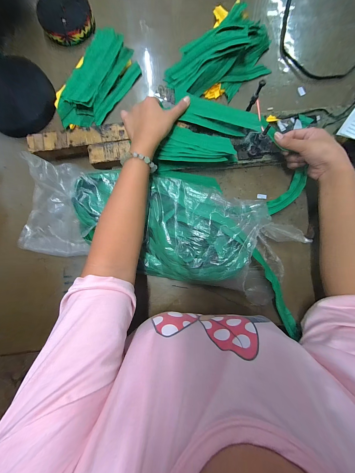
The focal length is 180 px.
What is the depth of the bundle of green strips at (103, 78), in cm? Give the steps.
Opposite edges: (122, 36), (64, 128)
Real size ≈ 22.9 cm
Apparent size = √((122 - 64)² + (128 - 36)²) = 109 px
Distance = focal length · real size / apparent size = 180 · 22.9 / 109 = 37.8 cm
